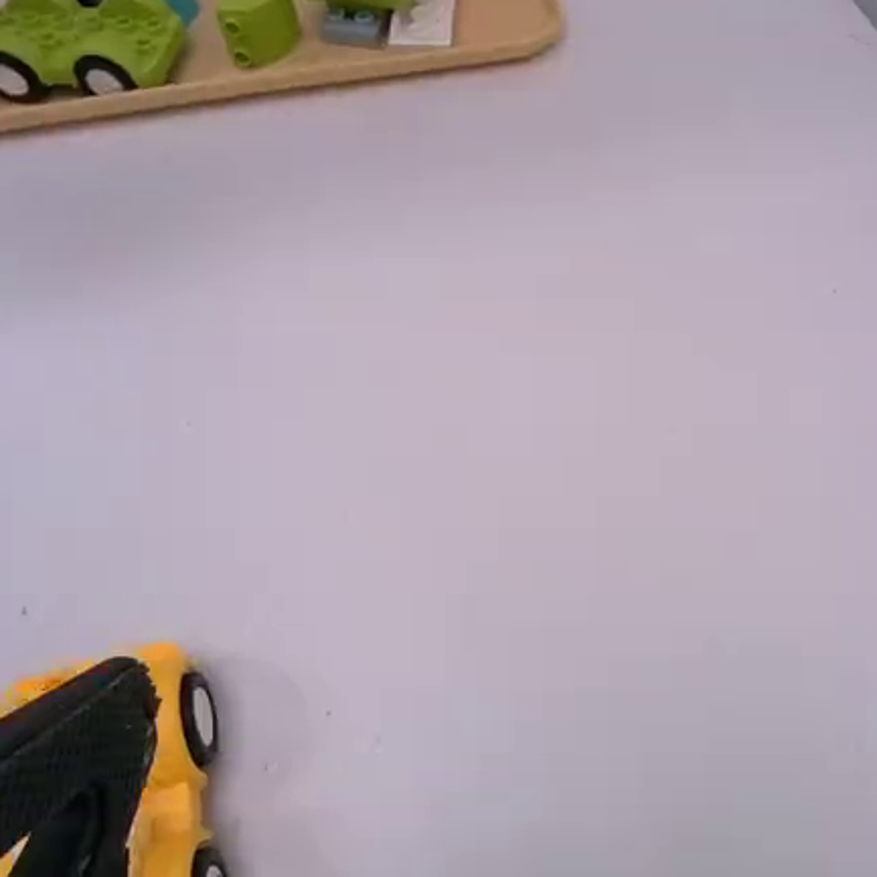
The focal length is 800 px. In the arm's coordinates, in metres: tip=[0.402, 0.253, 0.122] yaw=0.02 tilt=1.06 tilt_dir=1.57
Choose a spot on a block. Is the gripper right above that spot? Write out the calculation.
Block: pixel (424, 25)
Spot straight below the gripper: (520, 849)
Gap right in the picture ~ -0.054 m
Gap up in the picture ~ 0.384 m
Picture right, in the arm's axes = (cos(yaw), sin(yaw)) = (cos(0.02), sin(0.02)) = (1.000, 0.020)
Picture up, in the arm's axes = (-sin(yaw), cos(yaw)) = (-0.020, 1.000)
Move = gap right * picture right + gap up * picture up = -0.054 * (1.000, 0.020) + 0.384 * (-0.020, 1.000) = (-0.062, 0.383) m
Goal = tip + move = (0.402, 0.253) + (-0.062, 0.383) = (0.340, 0.636) m
Length of the move = sqrt((-0.062)**2 + 0.383**2) = 0.388 m
Lined up (within 0.02 m)? 0.388 >= 0.02, so no
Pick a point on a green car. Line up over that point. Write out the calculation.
Green car: pixel (41, 43)
Spot straight below the gripper: (520, 849)
Gap right in the picture ~ -0.233 m
Gap up in the picture ~ 0.335 m
Picture right, in the arm's axes = (cos(yaw), sin(yaw)) = (cos(0.02), sin(0.02)) = (1.000, 0.020)
Picture up, in the arm's axes = (-sin(yaw), cos(yaw)) = (-0.020, 1.000)
Move = gap right * picture right + gap up * picture up = -0.233 * (1.000, 0.020) + 0.335 * (-0.020, 1.000) = (-0.240, 0.330) m
Goal = tip + move = (0.402, 0.253) + (-0.240, 0.330) = (0.162, 0.583) m
Length of the move = sqrt((-0.240)**2 + 0.330**2) = 0.408 m
Lined up to begin with (within 0.02 m)? 0.408 >= 0.02, so no
